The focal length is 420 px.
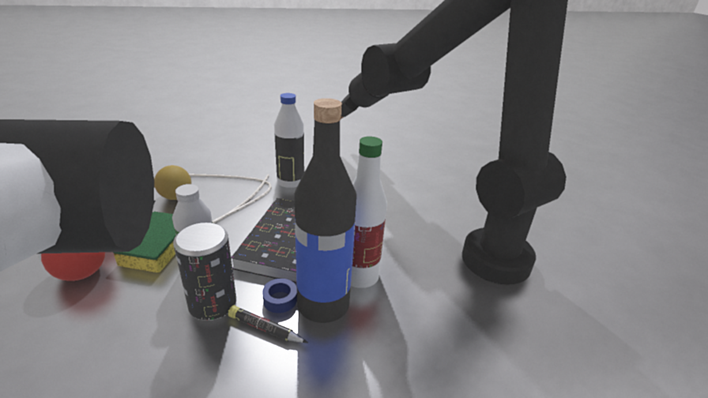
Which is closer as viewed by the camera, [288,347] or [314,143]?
[314,143]

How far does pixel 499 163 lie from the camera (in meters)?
0.585

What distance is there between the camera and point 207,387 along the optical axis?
0.486 meters

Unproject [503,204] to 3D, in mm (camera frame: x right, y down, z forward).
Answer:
(215, 7, 597)

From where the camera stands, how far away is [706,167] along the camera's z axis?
1071mm

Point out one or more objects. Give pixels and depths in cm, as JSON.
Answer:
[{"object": "ball", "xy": [171, 181], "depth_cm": 77.0}, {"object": "bottle", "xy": [368, 214], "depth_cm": 56.3}]

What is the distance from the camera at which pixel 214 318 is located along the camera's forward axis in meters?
0.563

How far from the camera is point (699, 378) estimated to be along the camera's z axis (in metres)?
0.532

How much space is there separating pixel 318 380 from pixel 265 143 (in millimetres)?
678

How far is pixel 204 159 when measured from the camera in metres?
0.960

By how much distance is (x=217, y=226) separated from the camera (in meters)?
0.547

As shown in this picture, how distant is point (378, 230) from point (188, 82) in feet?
3.667

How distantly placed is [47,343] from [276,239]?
32.7 centimetres

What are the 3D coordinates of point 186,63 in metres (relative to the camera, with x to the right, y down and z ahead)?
(-0.650, -0.524, 1.612)

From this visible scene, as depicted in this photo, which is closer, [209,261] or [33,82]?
[209,261]

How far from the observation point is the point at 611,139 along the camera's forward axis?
1.194m

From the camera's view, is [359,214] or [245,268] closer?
[359,214]

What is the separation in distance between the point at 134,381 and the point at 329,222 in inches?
11.57
